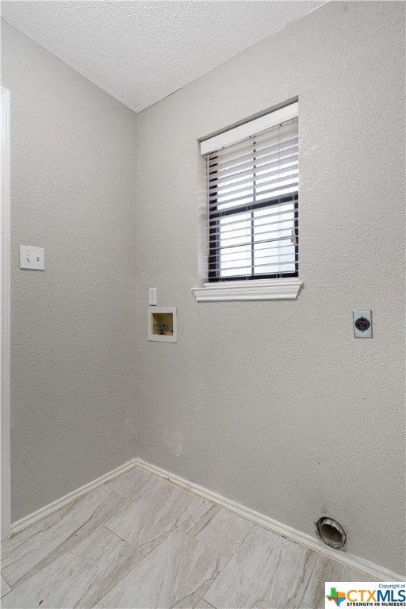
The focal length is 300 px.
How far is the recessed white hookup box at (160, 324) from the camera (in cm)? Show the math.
Edge pixels: (162, 307), (162, 341)
Physical size ≈ 22.3 cm
Size in pixels = 341 − 307 = 34 px
Depth = focal length × physical size ÷ size in pixels = 300 × 22.3 ÷ 34 = 196.8 cm
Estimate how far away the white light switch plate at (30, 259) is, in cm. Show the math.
Edge pixels: (32, 246), (32, 270)
Physical size ≈ 12.5 cm
Size in pixels = 270 − 246 = 24 px
Depth = focal length × physical size ÷ size in pixels = 300 × 12.5 ÷ 24 = 156.2 cm
